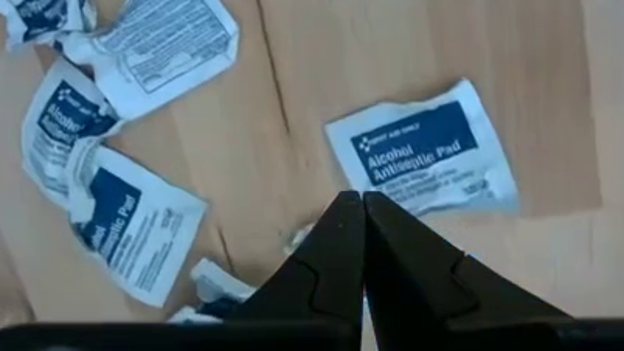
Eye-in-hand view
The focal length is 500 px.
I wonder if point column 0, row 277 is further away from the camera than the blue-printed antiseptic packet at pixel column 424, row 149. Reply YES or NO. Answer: YES
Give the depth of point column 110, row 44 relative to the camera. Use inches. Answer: about 6.3 inches
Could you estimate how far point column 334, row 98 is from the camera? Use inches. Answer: about 6.4 inches
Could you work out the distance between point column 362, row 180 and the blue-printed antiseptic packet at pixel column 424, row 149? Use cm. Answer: about 2.3 centimetres
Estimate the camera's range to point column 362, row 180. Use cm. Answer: about 17.0 centimetres
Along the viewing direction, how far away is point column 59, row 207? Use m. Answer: about 0.198 metres
